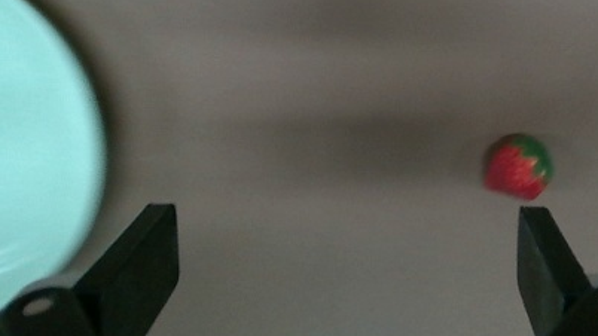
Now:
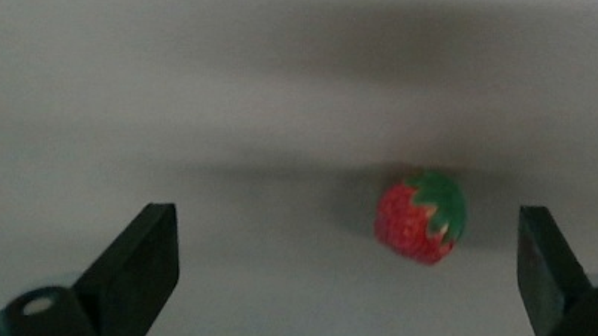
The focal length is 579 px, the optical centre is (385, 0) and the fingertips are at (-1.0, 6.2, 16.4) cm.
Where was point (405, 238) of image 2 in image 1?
[516, 182]
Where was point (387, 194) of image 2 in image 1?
[498, 151]
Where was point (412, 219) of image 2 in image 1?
[520, 168]
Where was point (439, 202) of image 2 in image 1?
[538, 155]
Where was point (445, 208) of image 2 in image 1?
[542, 159]
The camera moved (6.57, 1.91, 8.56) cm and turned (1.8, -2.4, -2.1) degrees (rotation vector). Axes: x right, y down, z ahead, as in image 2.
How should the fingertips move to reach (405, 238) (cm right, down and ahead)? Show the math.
Same point in image 1: (516, 182)
Lens distortion: small
Without the rotation = (516, 182) rotated by (-1.8, 2.4, 2.1) degrees = (536, 209)
Parallax in x = 536 - 405 = 131 px
Pixels from centre = 536 - 385 = 151 px
Depth = (focal length × move right - pixels from centre × move ahead) / parallax = (579 × 6.57 - 151 × 8.56) / 131 = (3804.03 - 1292.56) / 131 = 2511.47 / 131 = 19.2 cm
Right of the camera = (x - centre x) × depth / focal length = (405 - 385) × 19.2 / 579 = 0.7 cm
Down from the camera = (y - centre y) × depth / focal length = (238 - 0) × 19.2 / 579 = 7.9 cm
Offset = (right, down, depth) - fingertips = (0.7, 7.9, 19.2) - (-1.0, 6.2, 16.4) = (1.7, 1.7, 2.8) cm
Between the fingers? no
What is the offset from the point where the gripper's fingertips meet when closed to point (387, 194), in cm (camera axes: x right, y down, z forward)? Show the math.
Same point in image 1: (498, 151)
Lens distortion: small
Without the rotation = (498, 151) rotated by (-1.8, 2.4, 2.1) degrees = (518, 177)
Parallax in x = 518 - 387 = 131 px
Pixels from centre = 518 - 385 = 133 px
Depth = (focal length × move right - pixels from centre × move ahead) / parallax = (579 × 6.57 - 133 × 8.56) / 131 = (3804.03 - 1138.48) / 131 = 2665.55 / 131 = 20.3 cm
Right of the camera = (x - centre x) × depth / focal length = (387 - 385) × 20.3 / 579 = 0.1 cm
Down from the camera = (y - centre y) × depth / focal length = (194 - 0) × 20.3 / 579 = 6.8 cm
Offset = (right, down, depth) - fingertips = (0.1, 6.8, 20.3) - (-1.0, 6.2, 16.4) = (1.1, 0.6, 3.9) cm
Between the fingers? no
